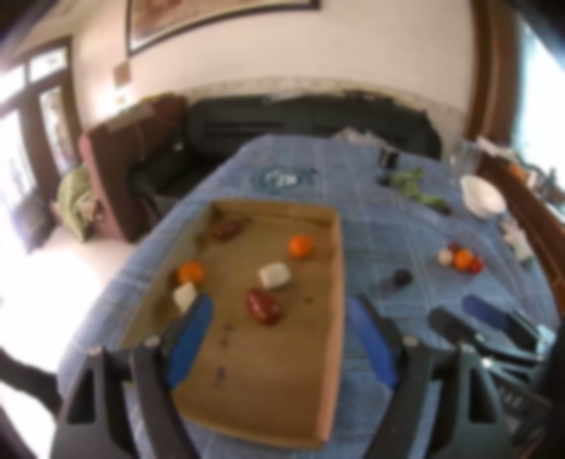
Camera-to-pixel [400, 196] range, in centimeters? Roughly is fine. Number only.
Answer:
43
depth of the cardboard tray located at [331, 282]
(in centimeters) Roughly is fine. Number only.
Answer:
26
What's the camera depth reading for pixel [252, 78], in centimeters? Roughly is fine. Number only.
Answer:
133
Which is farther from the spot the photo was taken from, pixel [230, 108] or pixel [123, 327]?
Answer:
pixel [230, 108]
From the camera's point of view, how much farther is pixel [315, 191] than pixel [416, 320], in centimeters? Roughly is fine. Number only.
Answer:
21
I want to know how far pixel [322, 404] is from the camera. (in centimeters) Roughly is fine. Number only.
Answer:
15
